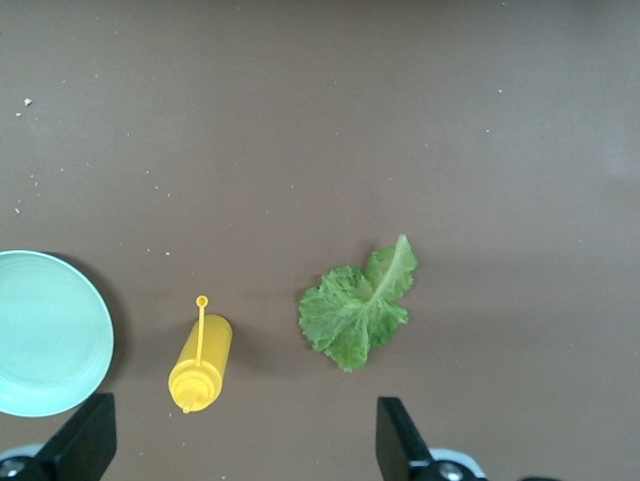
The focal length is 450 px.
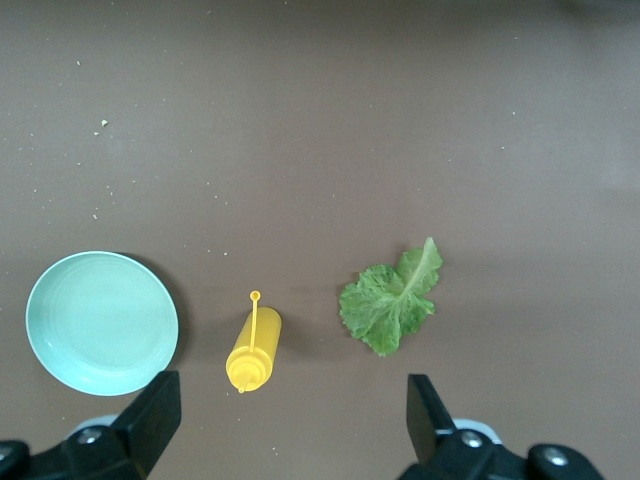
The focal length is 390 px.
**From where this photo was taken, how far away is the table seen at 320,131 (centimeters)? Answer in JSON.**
{"answer_cm": 50.4}

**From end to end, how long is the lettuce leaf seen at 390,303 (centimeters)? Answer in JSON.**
{"answer_cm": 16.0}

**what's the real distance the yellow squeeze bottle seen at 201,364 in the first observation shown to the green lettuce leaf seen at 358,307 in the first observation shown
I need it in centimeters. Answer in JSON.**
{"answer_cm": 20.3}

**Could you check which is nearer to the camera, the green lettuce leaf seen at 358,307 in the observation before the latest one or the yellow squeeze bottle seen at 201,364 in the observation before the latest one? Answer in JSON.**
{"answer": "yellow squeeze bottle"}

